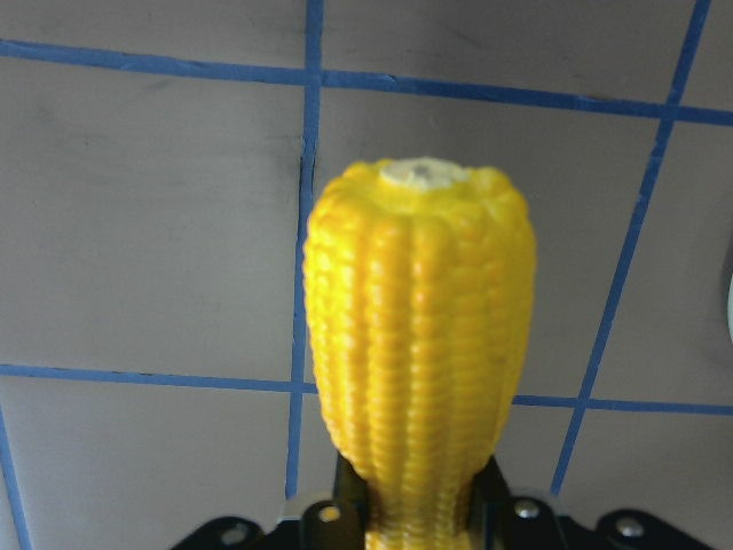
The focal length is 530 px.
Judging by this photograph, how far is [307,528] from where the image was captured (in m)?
0.109

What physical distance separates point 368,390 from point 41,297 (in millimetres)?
370

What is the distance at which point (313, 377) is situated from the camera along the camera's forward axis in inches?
16.89

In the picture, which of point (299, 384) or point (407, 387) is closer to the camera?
point (407, 387)

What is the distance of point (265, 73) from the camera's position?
1.109 feet

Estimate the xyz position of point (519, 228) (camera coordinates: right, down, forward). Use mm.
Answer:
(30, -9, 107)

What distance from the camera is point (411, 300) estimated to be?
0.101 metres

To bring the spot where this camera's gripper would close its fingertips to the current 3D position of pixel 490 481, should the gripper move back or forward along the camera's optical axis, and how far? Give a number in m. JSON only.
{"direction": "back", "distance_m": 0.032}

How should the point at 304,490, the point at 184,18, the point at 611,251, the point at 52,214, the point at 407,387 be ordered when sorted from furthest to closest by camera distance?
the point at 304,490 → the point at 611,251 → the point at 52,214 → the point at 184,18 → the point at 407,387

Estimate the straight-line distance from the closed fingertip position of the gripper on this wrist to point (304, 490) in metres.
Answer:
0.352

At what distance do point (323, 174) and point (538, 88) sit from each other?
6.05 inches

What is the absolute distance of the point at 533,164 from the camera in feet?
1.207

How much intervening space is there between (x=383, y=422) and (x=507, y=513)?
0.032 m

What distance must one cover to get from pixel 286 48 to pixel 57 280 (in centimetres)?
23.6

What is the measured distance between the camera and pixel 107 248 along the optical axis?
0.379 metres

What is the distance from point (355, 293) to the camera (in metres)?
0.103

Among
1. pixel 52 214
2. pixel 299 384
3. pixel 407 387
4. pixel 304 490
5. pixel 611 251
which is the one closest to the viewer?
pixel 407 387

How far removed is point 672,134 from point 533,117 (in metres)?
0.100

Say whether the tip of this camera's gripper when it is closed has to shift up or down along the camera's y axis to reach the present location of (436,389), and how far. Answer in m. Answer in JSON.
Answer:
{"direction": "up", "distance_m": 0.034}

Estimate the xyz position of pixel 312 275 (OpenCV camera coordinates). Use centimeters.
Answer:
(-1.3, 0.0, 11.3)

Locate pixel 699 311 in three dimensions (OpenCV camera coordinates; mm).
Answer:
(260, 29, 419)

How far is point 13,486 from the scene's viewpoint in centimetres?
46.2

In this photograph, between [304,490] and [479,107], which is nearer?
[479,107]

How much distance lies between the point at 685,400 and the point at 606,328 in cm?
11.0

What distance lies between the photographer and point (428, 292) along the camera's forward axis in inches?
3.95

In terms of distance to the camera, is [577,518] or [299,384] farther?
[577,518]

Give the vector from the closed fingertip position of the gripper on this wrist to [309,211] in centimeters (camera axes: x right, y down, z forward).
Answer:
(-5.5, -10.3, 21.4)
